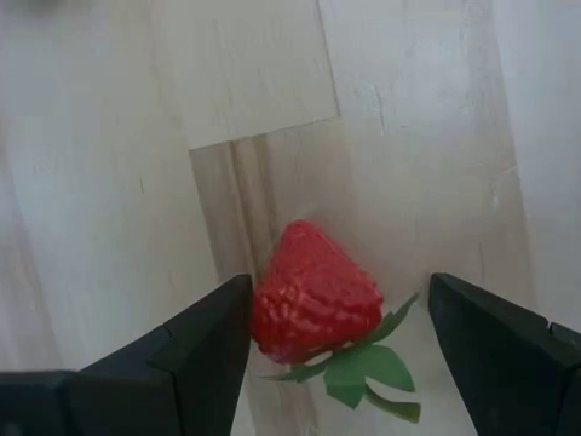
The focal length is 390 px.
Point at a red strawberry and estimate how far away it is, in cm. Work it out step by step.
Pixel: (318, 297)
Edges: (260, 350), (349, 258)
Span in pixels = sqrt((349 - 260)**2 + (350 - 258)**2) = 128 px
Actual span ~ 3.2 cm
Depth = focal length * actual span / span in pixels = 390 * 3.2 / 128 = 9.8 cm
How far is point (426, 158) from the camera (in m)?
0.114
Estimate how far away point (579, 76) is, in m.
0.109
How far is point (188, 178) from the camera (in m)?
0.116
